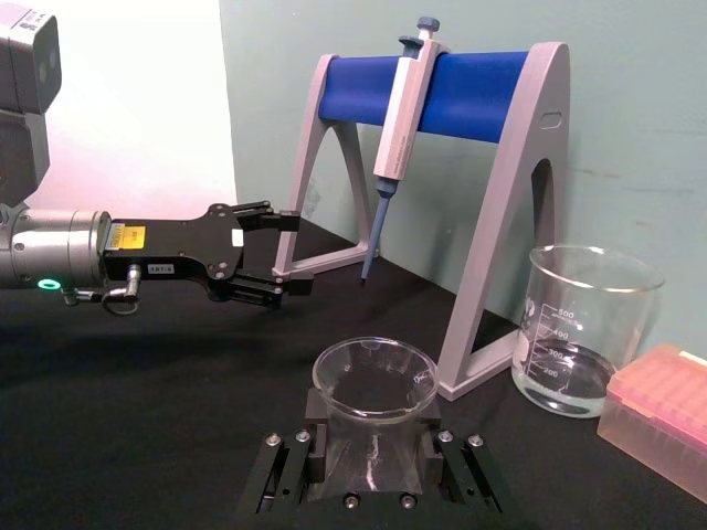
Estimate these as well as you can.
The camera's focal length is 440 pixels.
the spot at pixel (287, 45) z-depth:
728 millimetres
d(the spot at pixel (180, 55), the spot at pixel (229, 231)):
738 millimetres
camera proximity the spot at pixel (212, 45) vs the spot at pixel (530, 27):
The spot at pixel (530, 27)
